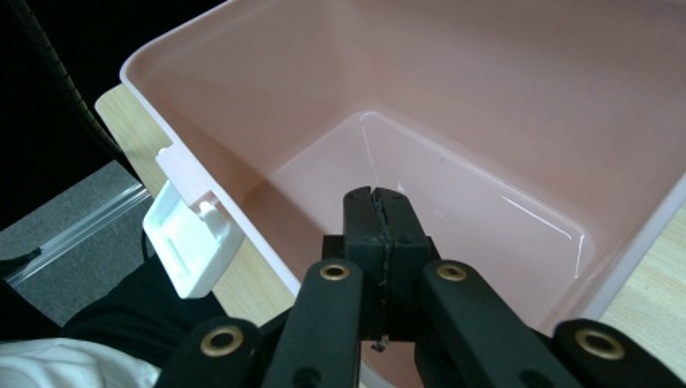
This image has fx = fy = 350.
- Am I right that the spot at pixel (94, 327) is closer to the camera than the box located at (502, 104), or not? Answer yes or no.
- No.
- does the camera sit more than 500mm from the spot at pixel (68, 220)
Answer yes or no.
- Yes.
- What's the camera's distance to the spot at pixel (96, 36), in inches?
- About 31.9in.
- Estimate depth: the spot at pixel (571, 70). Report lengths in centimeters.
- About 15.3cm.
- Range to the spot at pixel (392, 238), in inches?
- About 3.2in.
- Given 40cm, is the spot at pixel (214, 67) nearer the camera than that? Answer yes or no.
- Yes.
